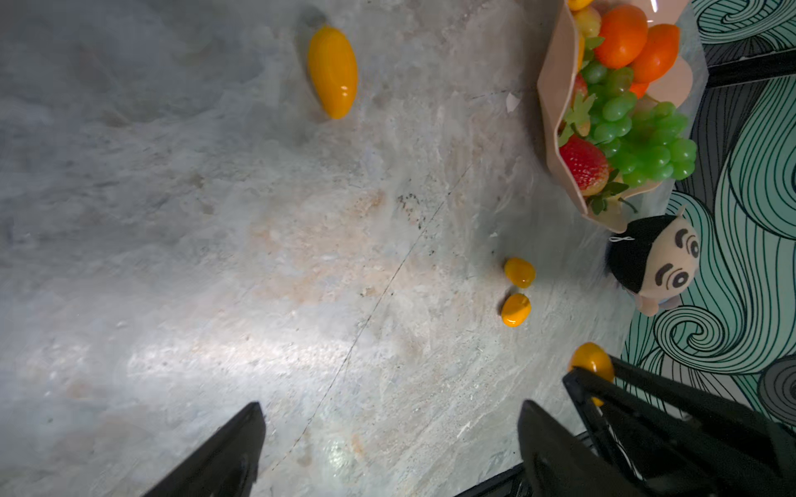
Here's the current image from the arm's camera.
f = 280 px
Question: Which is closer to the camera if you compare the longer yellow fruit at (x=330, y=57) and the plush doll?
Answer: longer yellow fruit

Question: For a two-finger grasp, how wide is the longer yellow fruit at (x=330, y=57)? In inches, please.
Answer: 1.0

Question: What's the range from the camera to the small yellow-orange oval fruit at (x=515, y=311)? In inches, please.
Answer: 11.4

